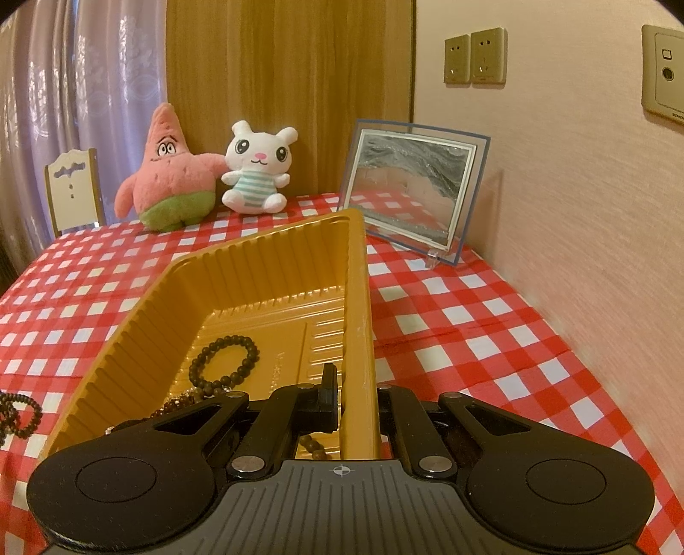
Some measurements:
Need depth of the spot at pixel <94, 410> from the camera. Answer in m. 0.146 meters
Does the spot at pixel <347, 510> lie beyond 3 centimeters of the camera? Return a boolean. true
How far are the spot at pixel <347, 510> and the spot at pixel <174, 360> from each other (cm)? 23.3 centimeters
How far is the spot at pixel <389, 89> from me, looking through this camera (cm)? 54.5 centimeters
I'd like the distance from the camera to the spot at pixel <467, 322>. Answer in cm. 30.6 centimeters
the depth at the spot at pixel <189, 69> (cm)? 44.6 centimeters
